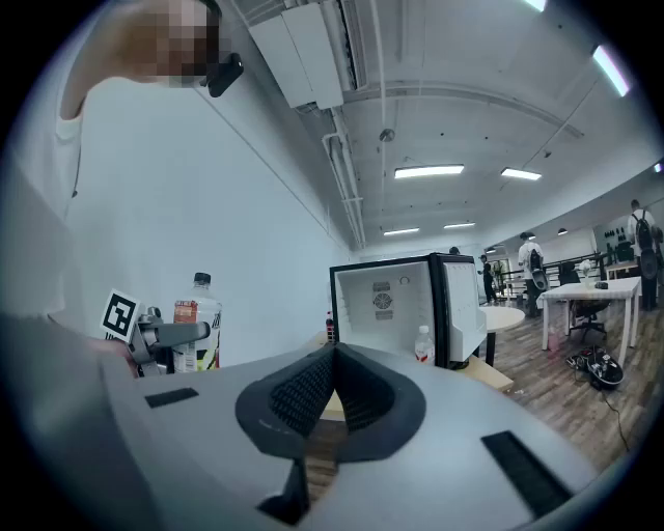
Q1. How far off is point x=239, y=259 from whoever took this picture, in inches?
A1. 30.6

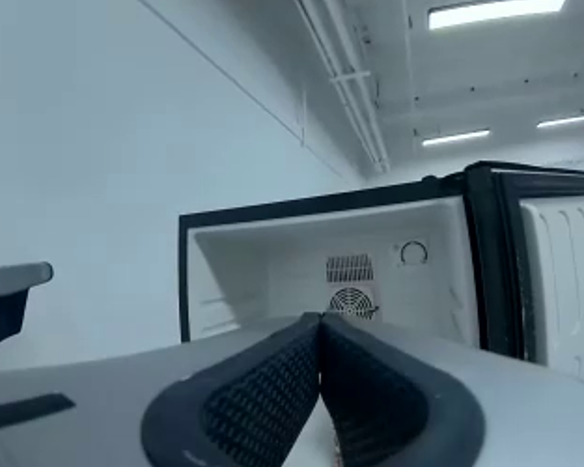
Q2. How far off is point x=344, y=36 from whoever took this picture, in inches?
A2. 70.2

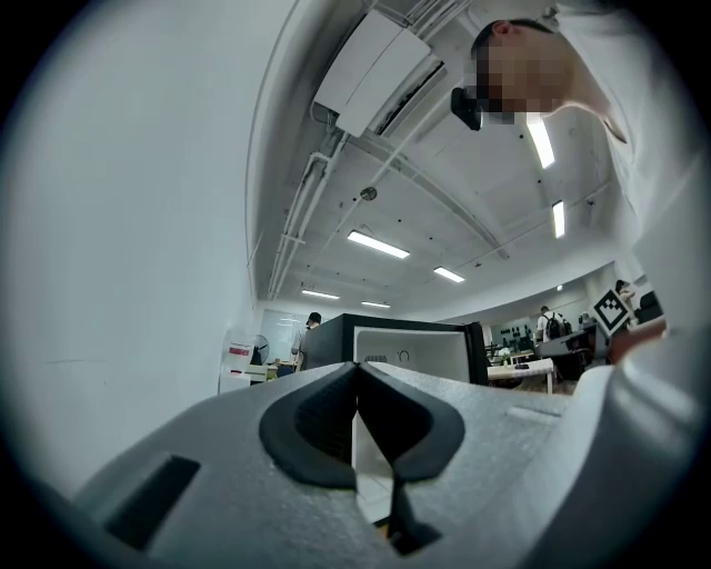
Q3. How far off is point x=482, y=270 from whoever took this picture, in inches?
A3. 171.1

